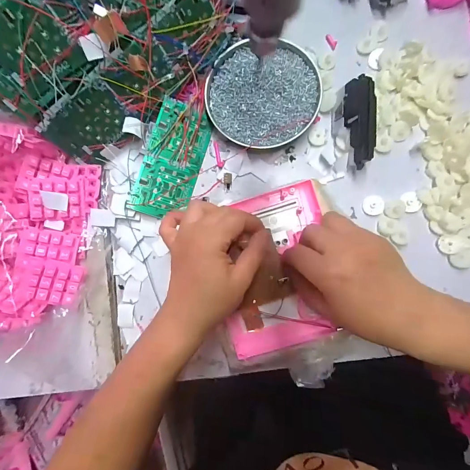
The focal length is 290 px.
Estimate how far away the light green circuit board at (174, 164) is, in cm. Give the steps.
Edge pixels: (189, 107), (153, 217)
True size: about 14.4 cm
Apparent size = sqrt((189 - 153)^2 + (217 - 107)^2) = 116 px
Distance = focal length * true size / apparent size = 290 * 14.4 / 116 = 36.0 cm
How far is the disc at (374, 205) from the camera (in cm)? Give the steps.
Edge pixels: (361, 205), (384, 205)
True size: about 2.7 cm
Apparent size = 384 - 361 = 23 px
Distance = focal length * true size / apparent size = 290 * 2.7 / 23 = 34.0 cm
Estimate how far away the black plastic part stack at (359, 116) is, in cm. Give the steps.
Edge pixels: (360, 74), (360, 169)
True size: about 11.1 cm
Apparent size = 169 - 74 = 95 px
Distance = focal length * true size / apparent size = 290 * 11.1 / 95 = 33.9 cm
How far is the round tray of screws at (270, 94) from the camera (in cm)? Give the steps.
Edge pixels: (204, 92), (322, 92)
True size: about 14.5 cm
Apparent size = 322 - 204 = 118 px
Distance = focal length * true size / apparent size = 290 * 14.5 / 118 = 35.6 cm
